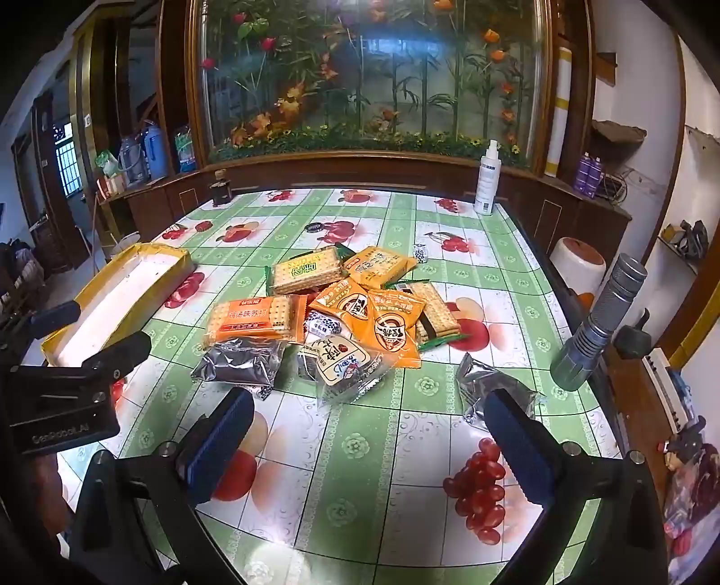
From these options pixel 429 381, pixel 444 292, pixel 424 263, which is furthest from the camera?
pixel 424 263

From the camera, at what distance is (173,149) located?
1.127 meters

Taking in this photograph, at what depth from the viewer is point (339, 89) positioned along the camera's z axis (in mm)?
989

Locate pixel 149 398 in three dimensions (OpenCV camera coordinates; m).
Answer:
(-0.237, 0.096, 0.221)

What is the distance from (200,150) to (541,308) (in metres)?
1.675

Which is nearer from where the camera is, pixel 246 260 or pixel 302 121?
pixel 246 260

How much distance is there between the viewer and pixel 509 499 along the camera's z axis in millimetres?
159

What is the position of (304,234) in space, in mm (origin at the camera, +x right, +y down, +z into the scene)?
(-111, -134, 472)

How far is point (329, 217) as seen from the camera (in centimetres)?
52.3

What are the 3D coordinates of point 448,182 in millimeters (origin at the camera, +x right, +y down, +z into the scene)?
(387, -602, 1178)

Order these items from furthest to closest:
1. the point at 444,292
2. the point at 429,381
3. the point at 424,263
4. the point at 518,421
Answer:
the point at 424,263, the point at 444,292, the point at 429,381, the point at 518,421

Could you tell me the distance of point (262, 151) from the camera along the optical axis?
1185 millimetres

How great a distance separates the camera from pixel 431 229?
485mm

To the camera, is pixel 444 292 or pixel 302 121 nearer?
pixel 444 292

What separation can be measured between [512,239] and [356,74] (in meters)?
1.107

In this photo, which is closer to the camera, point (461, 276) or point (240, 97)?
point (461, 276)

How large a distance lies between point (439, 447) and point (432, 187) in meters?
1.247

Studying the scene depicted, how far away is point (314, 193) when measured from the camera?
631 mm

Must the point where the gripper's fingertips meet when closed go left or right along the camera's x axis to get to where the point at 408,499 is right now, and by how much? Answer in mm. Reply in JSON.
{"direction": "right", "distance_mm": 30}

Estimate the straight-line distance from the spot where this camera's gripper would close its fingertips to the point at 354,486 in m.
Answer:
0.110

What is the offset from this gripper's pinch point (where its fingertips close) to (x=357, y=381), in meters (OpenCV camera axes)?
(-0.009, 0.020, 0.086)

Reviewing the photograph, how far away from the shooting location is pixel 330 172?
3.949 ft

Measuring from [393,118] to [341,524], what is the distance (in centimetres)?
141.0

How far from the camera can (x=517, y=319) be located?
314 millimetres

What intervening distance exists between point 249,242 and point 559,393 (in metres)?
0.517

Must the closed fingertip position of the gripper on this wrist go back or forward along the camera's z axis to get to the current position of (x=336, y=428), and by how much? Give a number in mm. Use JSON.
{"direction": "forward", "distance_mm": 88}

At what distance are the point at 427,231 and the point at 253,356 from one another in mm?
374
